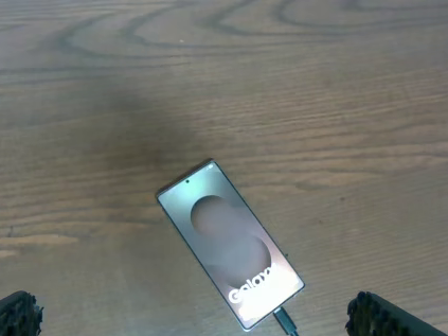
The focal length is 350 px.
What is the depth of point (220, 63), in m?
0.431
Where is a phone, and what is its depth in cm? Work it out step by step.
Pixel: (253, 276)
Edges: (185, 174), (275, 308)
Span in pixels = √((275 − 185)² + (308 − 174)²) = 161 px
True span ≈ 16.4 cm
Distance from the camera = focal length × true span ÷ span in pixels = 350 × 16.4 ÷ 161 = 35.7 cm
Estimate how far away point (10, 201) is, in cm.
36.1
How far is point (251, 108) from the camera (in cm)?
41.3
